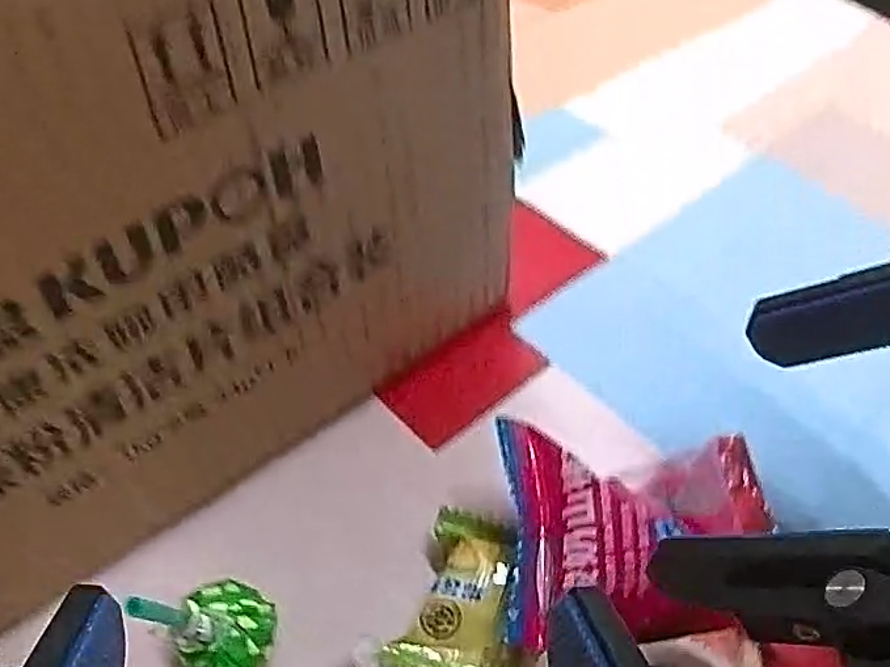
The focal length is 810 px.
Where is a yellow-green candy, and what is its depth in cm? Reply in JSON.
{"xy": [462, 603], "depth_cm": 18.1}
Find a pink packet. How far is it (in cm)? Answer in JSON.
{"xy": [606, 511], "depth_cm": 16.9}
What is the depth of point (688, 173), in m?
0.288
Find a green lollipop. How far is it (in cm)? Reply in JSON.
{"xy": [227, 636], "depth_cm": 17.6}
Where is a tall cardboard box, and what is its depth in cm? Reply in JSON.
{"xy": [29, 236], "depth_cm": 13.9}
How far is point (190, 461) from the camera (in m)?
0.205
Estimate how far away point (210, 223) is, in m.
0.162
